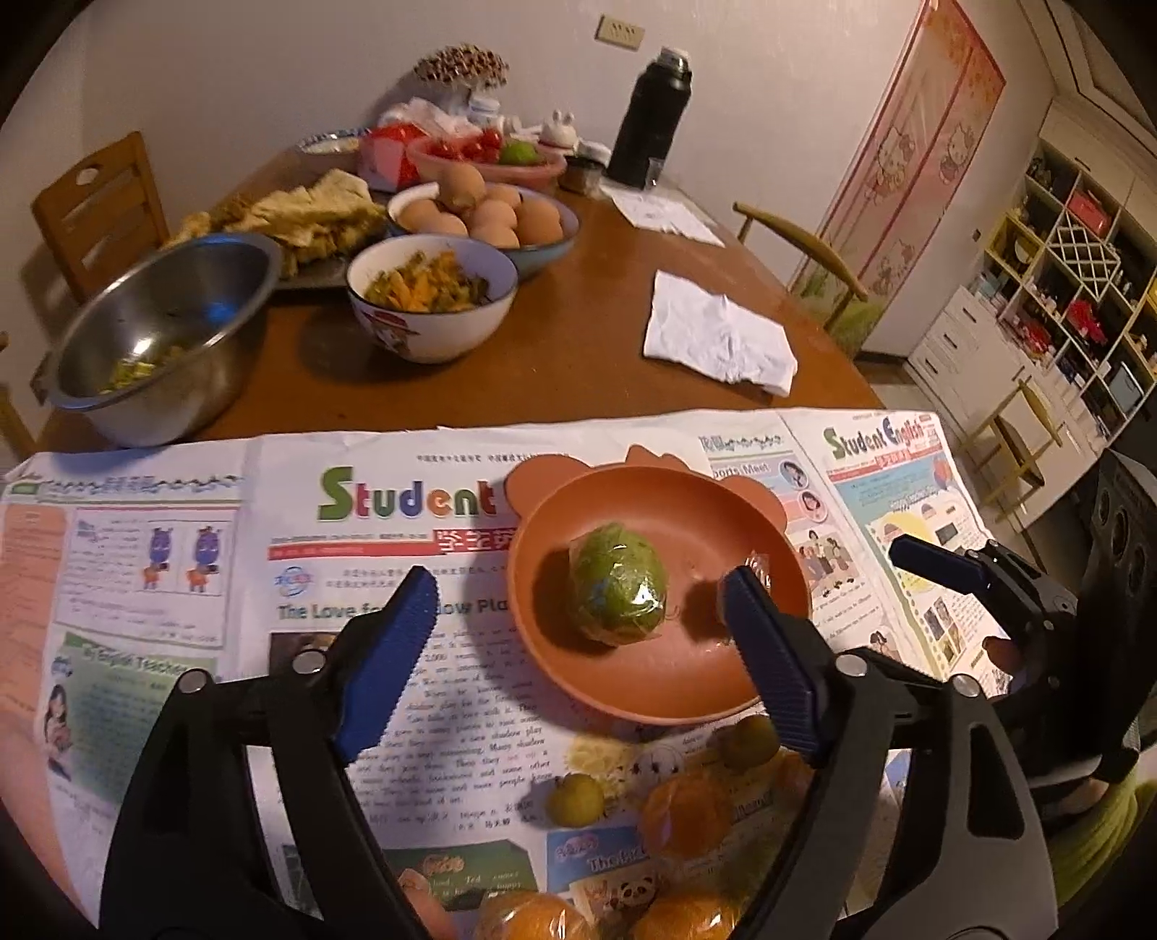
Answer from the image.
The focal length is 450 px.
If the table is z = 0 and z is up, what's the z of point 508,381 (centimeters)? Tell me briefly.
It's 0.0 centimetres up.
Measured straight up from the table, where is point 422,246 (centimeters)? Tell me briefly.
It's 5.0 centimetres up.
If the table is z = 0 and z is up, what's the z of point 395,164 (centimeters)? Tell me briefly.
Its height is 4.6 centimetres.
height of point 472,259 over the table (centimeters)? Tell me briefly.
Its height is 4.5 centimetres.
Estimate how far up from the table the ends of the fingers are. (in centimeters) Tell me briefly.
The tips are 7.8 centimetres up.
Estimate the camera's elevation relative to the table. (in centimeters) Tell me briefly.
The camera is at 19.8 centimetres.
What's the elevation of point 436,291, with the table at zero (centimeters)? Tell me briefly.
It's 3.0 centimetres up.
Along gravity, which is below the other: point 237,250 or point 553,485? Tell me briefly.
Point 553,485 is lower.
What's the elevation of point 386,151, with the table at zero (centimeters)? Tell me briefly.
Its height is 6.4 centimetres.
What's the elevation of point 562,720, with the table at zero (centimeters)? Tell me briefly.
Its height is 0.0 centimetres.
